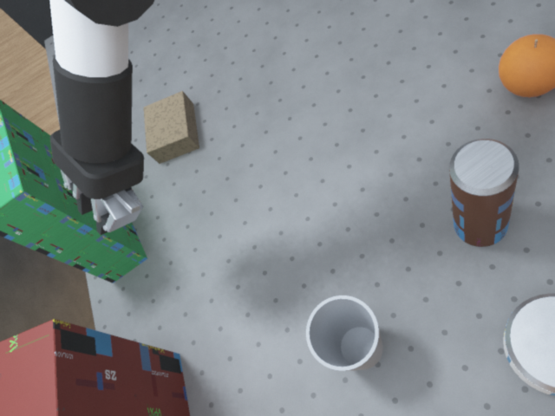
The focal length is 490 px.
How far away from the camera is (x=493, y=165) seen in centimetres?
39.3

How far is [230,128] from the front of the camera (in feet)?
2.238

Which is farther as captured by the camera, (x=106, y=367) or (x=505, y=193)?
(x=106, y=367)

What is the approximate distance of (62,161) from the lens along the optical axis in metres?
0.393

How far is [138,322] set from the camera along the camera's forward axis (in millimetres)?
606

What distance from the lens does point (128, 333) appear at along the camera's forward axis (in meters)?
0.604

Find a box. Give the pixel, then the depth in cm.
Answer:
[170, 127], 67.5 cm

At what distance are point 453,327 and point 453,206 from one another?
0.122 m

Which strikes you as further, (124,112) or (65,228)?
(65,228)

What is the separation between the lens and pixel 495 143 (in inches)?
15.75

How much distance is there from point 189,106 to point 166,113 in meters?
0.036

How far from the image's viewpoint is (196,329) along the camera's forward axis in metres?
0.575

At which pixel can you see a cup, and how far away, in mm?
[344, 334], 509 mm

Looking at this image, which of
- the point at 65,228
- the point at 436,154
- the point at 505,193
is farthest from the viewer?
the point at 436,154

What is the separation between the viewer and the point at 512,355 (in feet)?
1.390

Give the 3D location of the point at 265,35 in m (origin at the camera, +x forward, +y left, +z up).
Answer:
(0.733, 0.018, 0.261)

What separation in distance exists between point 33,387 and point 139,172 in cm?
18.6

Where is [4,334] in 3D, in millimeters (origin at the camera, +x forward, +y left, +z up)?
(736, 414, -191)

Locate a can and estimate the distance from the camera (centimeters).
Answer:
[483,191], 38.9 centimeters

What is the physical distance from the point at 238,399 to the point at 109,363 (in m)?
0.153
